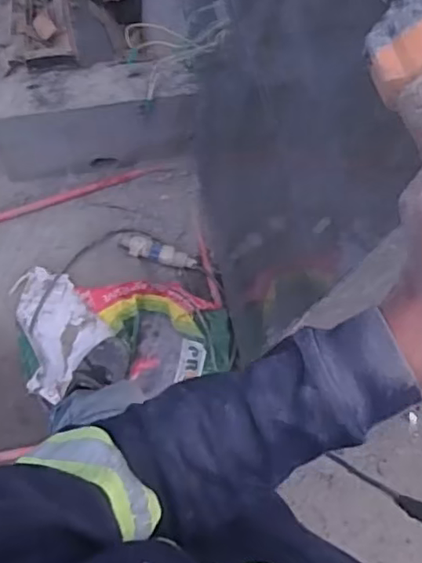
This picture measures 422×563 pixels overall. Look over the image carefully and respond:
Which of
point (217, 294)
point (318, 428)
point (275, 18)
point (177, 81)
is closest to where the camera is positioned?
point (318, 428)

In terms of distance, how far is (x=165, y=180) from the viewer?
1.66 m

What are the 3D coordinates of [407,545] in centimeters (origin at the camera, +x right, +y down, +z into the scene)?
(44.3, 59.9, 144.8)

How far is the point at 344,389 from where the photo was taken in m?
0.34

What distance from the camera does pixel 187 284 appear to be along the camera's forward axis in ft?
5.13

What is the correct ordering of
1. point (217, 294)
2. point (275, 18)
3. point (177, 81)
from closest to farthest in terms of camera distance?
point (275, 18) < point (177, 81) < point (217, 294)

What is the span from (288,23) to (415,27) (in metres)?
0.50

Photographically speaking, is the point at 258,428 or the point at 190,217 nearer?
the point at 258,428

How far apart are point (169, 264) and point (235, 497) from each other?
119.2 cm

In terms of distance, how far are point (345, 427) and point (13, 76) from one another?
1.28m

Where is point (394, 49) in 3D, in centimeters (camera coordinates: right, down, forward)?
(10.2, -12.9, 34.0)

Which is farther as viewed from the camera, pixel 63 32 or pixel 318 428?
pixel 63 32

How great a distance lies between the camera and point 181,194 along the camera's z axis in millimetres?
1652

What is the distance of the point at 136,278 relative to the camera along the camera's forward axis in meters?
1.57

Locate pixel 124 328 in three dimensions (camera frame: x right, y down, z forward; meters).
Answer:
(-0.211, 0.113, 1.442)

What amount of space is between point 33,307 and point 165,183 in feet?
1.64

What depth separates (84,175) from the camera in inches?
64.52

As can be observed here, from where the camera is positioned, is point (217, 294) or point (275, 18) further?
point (217, 294)

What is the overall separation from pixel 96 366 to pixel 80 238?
0.43 meters

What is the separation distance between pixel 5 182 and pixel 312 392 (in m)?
1.53

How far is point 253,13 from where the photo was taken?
0.93 metres

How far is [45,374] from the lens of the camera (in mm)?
1430

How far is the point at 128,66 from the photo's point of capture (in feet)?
4.42
